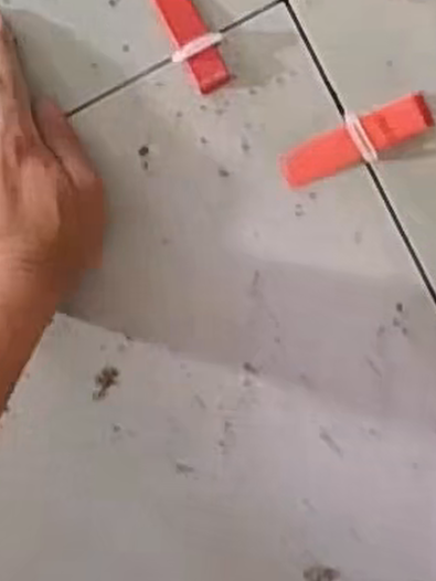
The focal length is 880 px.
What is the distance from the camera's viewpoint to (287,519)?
1.816ft

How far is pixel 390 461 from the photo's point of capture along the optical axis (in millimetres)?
546

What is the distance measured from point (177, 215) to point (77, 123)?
82 millimetres

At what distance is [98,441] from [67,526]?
0.203ft

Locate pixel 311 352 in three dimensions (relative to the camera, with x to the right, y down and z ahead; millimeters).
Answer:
(55, 37, 539)

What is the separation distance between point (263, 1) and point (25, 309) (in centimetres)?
22.4

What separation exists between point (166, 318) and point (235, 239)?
6.4cm

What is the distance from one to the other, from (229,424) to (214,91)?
0.661ft

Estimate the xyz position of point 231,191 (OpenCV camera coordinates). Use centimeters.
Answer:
(0.7, -5.9, 52.8)

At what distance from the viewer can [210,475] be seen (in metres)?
0.553

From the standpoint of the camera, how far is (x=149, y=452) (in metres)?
0.551

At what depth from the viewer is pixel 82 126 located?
1.703 ft

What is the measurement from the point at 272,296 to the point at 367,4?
6.95 inches

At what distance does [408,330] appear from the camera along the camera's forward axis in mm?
536

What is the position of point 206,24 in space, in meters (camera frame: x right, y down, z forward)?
(-0.007, -0.155, 0.508)

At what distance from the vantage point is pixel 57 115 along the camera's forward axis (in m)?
0.512

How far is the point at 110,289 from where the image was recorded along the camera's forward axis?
53.6cm

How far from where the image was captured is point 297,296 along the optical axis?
0.535 meters
